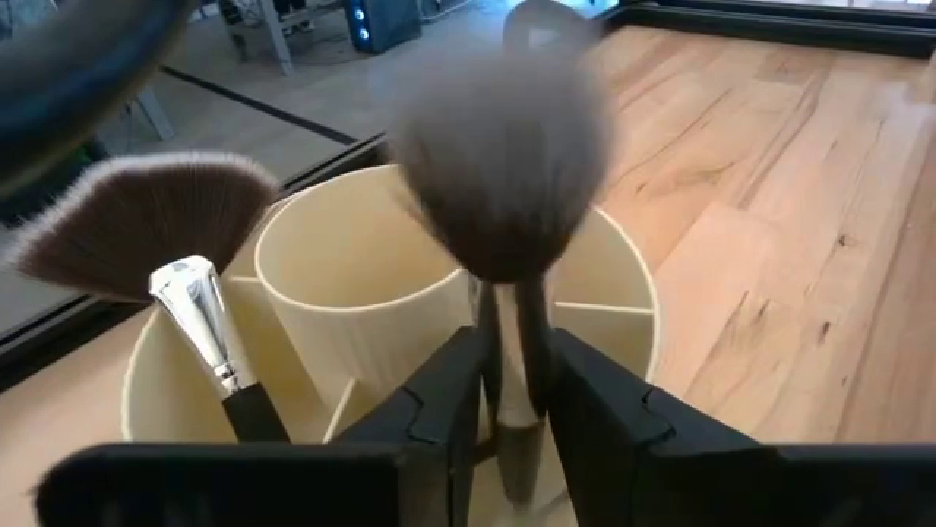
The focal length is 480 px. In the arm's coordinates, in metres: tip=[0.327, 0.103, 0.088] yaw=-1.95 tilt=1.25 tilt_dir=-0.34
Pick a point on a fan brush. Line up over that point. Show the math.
Fan brush: pixel (173, 252)
Going straight down, the gripper lands at: (514, 350)
Offset right in the picture ≈ -0.106 m
Offset up in the picture ≈ 0.048 m
Picture right, in the arm's axes = (cos(yaw), sin(yaw)) = (cos(-1.95), sin(-1.95)) = (-0.370, -0.929)
Picture up, in the arm's axes = (-sin(yaw), cos(yaw)) = (0.929, -0.370)
Move = offset right × picture right + offset up × picture up = -0.106 × (-0.370, -0.929) + 0.048 × (0.929, -0.370) = (0.084, 0.081) m
Target = tip + move = (0.327, 0.103) + (0.084, 0.081) = (0.411, 0.184) m
Length of the move = √(0.084² + 0.081²) = 0.117 m
Lined up to begin with (within 0.02 m)? 0.117 ≥ 0.02, so no
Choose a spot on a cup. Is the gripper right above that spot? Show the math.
Cup: pixel (351, 249)
Going straight down, the gripper lands at: (514, 350)
Offset right in the picture ≈ -0.046 m
Offset up in the picture ≈ 0.043 m
Picture right, in the arm's axes = (cos(yaw), sin(yaw)) = (cos(-1.95), sin(-1.95)) = (-0.370, -0.929)
Picture up, in the arm's axes = (-sin(yaw), cos(yaw)) = (0.929, -0.370)
Move = offset right × picture right + offset up × picture up = -0.046 × (-0.370, -0.929) + 0.043 × (0.929, -0.370) = (0.057, 0.027) m
Target = tip + move = (0.327, 0.103) + (0.057, 0.027) = (0.384, 0.130) m
Length of the move = √(0.057² + 0.027²) = 0.063 m
Lined up (within 0.02 m)? 0.063 ≥ 0.02, so no
